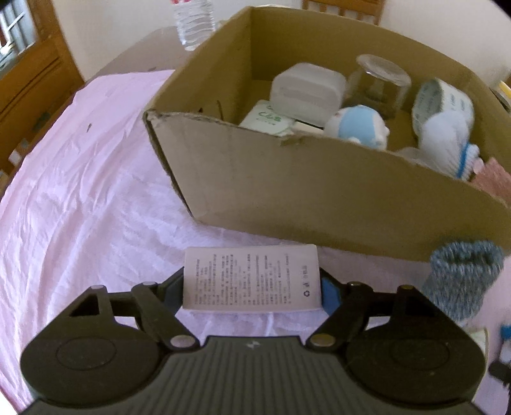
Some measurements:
| the small printed box at [252, 275] len (millimetres) | 74 |
| width (the small printed box at [252, 275]) (millimetres) | 36 |
| the cardboard box at [319, 192] z-depth (millimetres) | 97 |
